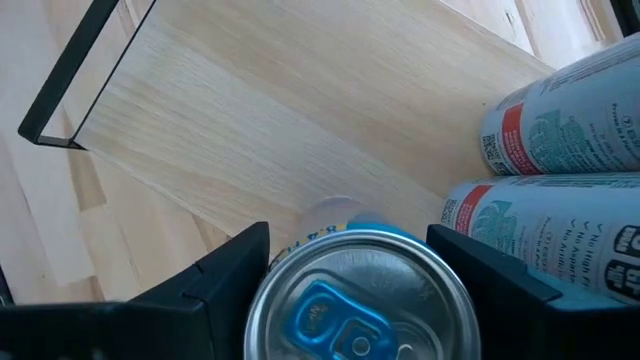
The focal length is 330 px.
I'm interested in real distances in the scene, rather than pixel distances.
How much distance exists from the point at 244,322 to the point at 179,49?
0.617 feet

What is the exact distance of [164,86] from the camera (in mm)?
206

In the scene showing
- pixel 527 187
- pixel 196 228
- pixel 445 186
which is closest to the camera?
pixel 527 187

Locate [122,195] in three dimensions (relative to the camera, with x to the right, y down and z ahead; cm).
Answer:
(-22.4, 1.8, 35.4)

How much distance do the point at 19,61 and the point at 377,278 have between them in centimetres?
47.5

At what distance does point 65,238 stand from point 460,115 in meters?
0.42

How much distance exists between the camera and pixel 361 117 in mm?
206

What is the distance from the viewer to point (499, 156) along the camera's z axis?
181 millimetres

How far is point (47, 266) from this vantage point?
0.35 metres

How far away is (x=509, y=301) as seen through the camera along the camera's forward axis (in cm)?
6.8

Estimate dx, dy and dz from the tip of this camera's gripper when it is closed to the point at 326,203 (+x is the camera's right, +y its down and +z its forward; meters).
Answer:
(-0.010, -0.003, 0.095)

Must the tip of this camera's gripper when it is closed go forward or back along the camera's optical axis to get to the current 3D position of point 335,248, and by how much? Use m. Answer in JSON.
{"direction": "back", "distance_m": 0.034}

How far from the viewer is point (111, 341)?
0.122 ft

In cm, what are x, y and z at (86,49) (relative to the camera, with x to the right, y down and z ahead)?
(-13.0, -7.0, 17.4)

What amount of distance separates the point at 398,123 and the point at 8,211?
0.43 m

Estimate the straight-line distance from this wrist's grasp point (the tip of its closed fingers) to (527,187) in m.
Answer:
0.07

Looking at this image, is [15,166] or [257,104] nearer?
[257,104]

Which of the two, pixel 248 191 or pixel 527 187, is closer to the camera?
pixel 527 187

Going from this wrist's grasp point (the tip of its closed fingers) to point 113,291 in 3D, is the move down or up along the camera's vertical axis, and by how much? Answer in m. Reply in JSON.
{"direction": "down", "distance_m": 0.105}

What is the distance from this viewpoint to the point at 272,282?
7.4cm

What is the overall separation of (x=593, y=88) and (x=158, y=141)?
220mm

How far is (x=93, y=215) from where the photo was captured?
0.35m

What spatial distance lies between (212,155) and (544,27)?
0.37 meters

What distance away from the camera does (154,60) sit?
0.675 ft

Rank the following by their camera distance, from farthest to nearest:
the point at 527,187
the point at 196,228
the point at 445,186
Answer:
1. the point at 196,228
2. the point at 445,186
3. the point at 527,187

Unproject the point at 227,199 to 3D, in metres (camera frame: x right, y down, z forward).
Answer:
(-0.063, 0.013, 0.207)
